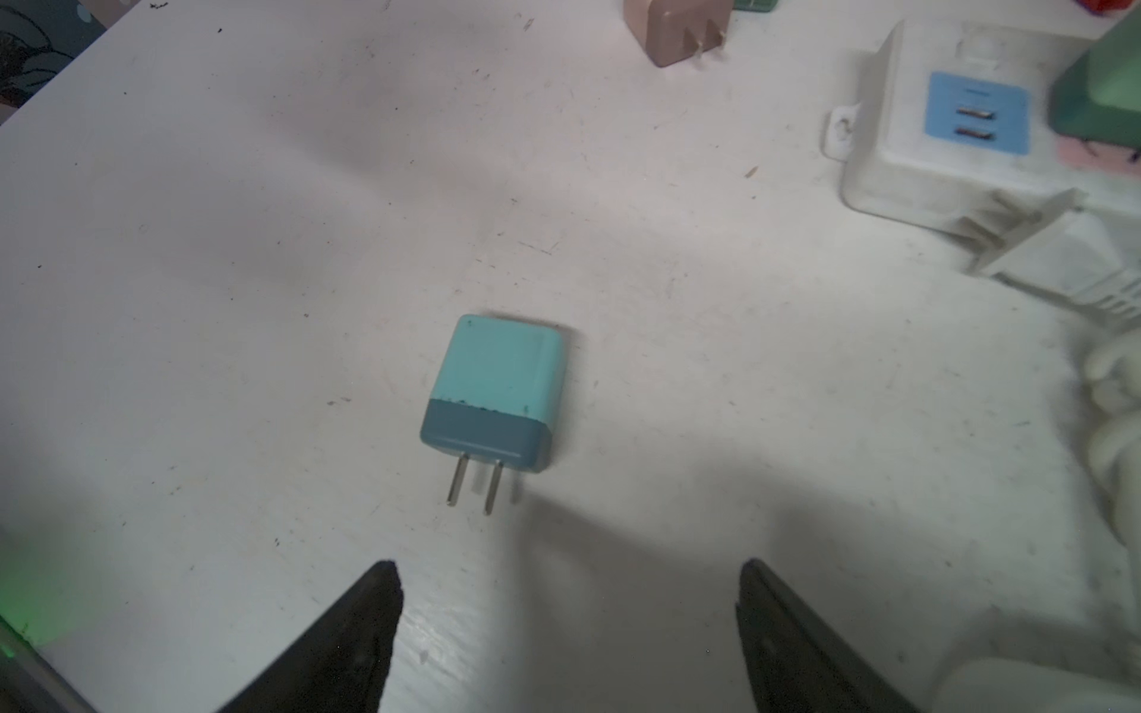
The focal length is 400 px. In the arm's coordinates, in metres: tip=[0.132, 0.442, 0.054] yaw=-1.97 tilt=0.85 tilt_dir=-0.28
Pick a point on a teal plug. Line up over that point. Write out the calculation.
Teal plug: pixel (494, 396)
Where the gripper would land: (583, 559)
Error right in the image ≈ -0.026 m
Error up in the image ≈ 0.049 m
Image right, in the arm's axes = (cos(yaw), sin(yaw)) = (cos(-1.97), sin(-1.97)) = (-0.389, -0.921)
Image up, in the arm's axes = (-sin(yaw), cos(yaw)) = (0.921, -0.389)
Move = error right · image right + error up · image up = -0.026 · (-0.389, -0.921) + 0.049 · (0.921, -0.389) = (0.055, 0.005) m
Goal = tip + move = (0.132, 0.442) + (0.055, 0.005) = (0.187, 0.447) m
Length of the move = √(0.055² + 0.005²) = 0.055 m
Lined up before the move (within 0.02 m)? 0.055 ≥ 0.02, so no
